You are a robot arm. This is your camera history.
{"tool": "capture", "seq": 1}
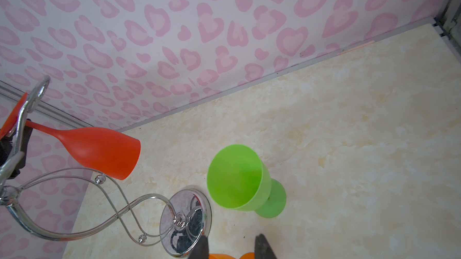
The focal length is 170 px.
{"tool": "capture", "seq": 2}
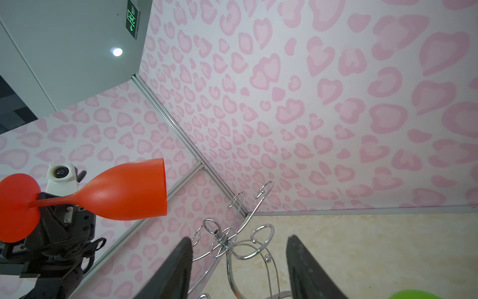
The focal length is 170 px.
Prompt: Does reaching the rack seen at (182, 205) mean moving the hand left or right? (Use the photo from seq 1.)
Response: Left.

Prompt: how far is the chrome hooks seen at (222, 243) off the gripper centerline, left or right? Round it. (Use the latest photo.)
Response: 2 cm left, roughly.

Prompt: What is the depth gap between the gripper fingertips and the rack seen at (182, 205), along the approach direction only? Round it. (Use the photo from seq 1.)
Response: Looks like 26 cm.

